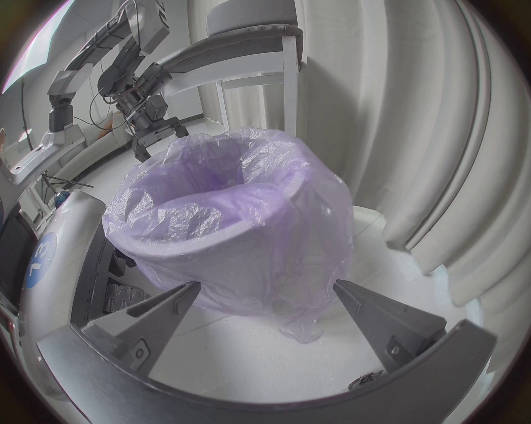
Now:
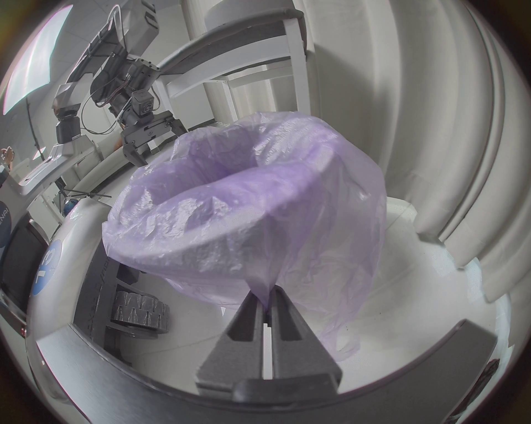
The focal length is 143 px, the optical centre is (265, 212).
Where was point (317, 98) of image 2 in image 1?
[304, 110]
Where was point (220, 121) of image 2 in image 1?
[209, 117]
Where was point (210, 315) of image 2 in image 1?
[194, 307]
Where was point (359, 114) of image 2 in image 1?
[342, 129]
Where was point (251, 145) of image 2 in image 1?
[239, 156]
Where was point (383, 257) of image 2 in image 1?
[352, 259]
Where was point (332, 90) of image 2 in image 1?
[319, 105]
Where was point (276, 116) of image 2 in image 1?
[264, 133]
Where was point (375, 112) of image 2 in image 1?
[356, 129]
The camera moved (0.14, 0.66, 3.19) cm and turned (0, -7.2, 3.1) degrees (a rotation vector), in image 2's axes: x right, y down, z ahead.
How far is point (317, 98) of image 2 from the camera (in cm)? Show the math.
Same point in image 1: (304, 110)
Lens distortion: too large to triangulate
Depth ~ 34.9 cm
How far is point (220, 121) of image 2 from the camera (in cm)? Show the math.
Same point in image 1: (209, 117)
Lens distortion: too large to triangulate
Depth ~ 201.6 cm
